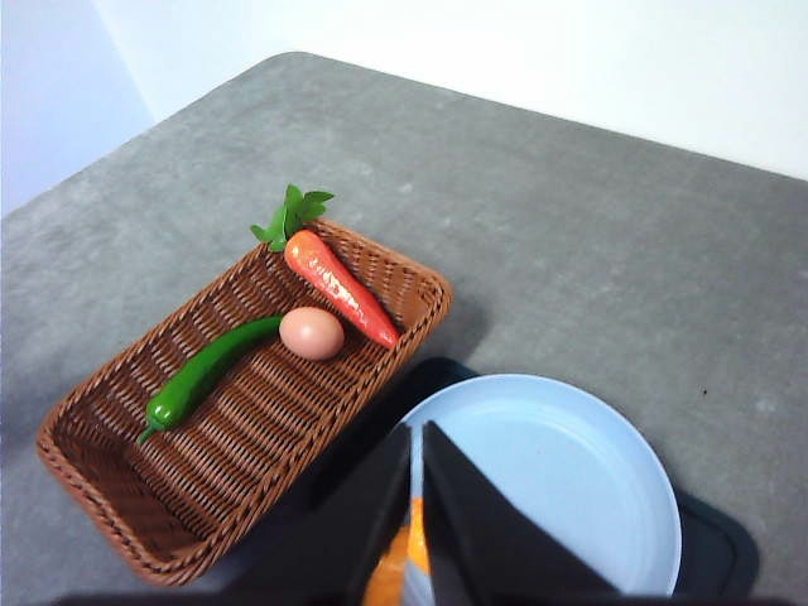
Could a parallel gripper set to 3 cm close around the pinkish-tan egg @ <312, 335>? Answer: No.
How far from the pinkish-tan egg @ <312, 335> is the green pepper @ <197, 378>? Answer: 10 cm.
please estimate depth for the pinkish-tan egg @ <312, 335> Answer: 47 cm.
